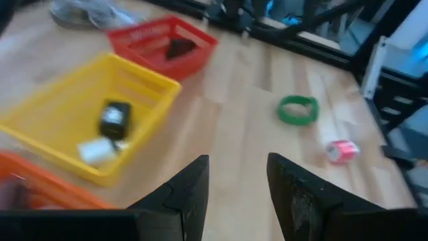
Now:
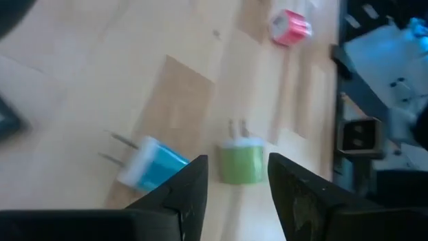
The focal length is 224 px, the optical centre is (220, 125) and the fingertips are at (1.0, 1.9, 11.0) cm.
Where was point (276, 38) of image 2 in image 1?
[335, 160]
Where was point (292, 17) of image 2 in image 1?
[339, 144]
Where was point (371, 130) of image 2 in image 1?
out of view
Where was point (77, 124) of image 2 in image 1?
out of view
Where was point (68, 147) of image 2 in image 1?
out of view
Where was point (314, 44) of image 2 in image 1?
[365, 151]
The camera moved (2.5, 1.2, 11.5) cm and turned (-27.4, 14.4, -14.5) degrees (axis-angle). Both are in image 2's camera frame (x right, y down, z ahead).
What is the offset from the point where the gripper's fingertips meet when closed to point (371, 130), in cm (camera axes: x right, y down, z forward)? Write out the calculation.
Match in image 1: out of view, so can't triangulate
Depth by eye ≈ 25.5 cm
Right of the camera ≈ 17.4 cm
Down from the camera ≈ 0.6 cm
From the fingertips = (right, down, depth) − fingertips = (17.4, 0.6, 25.5) − (1.0, 1.9, 11.0) = (16.4, -1.3, 14.5) cm
Would closing now pinch that exact spot? no
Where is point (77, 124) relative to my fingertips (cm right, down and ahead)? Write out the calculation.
Match in image 1: out of view, so can't triangulate
Depth by eye ≈ 13.0 cm
Right of the camera = (x − centre x) × depth / focal length = (77 − 220) × 13.0 / 224 = -8.3 cm
Down from the camera = (y − centre y) × depth / focal length = (124 − 125) × 13.0 / 224 = -0.1 cm
From the fingertips = (right, down, depth) − fingertips = (-8.3, -0.1, 13.0) − (1.0, 1.9, 11.0) = (-9.3, -2.0, 2.0) cm
Would closing now pinch that exact spot? no
